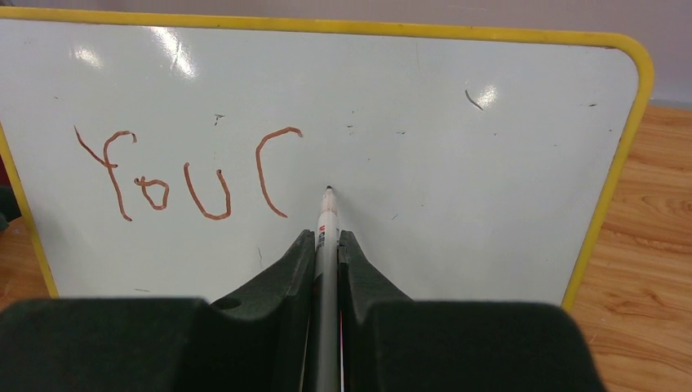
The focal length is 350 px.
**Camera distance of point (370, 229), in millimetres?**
202 millimetres

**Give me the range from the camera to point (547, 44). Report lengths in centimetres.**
16.1 centimetres

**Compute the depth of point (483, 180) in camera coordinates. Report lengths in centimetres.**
18.6 centimetres

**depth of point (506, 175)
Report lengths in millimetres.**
184 millimetres

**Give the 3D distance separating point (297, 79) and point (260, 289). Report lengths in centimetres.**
12.3 centimetres

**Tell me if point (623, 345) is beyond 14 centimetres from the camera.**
yes

